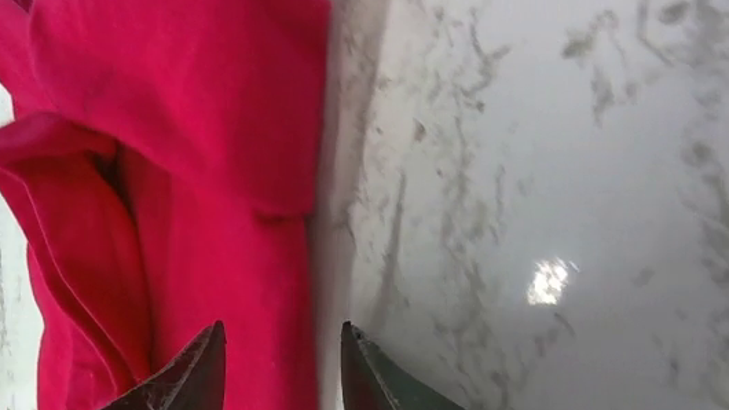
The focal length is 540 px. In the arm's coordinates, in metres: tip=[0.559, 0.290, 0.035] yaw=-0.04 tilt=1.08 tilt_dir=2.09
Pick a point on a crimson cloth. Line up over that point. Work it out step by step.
Crimson cloth: at (160, 66)
Spot straight below the gripper: (300, 336)
Gap right in the picture ~ -0.022 m
Gap up in the picture ~ 0.074 m
Picture right, in the arm's axes = (cos(yaw), sin(yaw)) = (cos(-0.04), sin(-0.04)) = (0.999, -0.040)
Picture up, in the arm's axes = (-sin(yaw), cos(yaw)) = (0.040, 0.999)
Move = gap right * picture right + gap up * picture up = -0.022 * (0.999, -0.040) + 0.074 * (0.040, 0.999) = (-0.019, 0.075) m
Target = tip + move = (0.559, 0.290) + (-0.019, 0.075) = (0.540, 0.365) m
Length of the move = sqrt((-0.019)**2 + 0.075**2) = 0.077 m
Already lined up (within 0.02 m)? 0.077 >= 0.02, so no
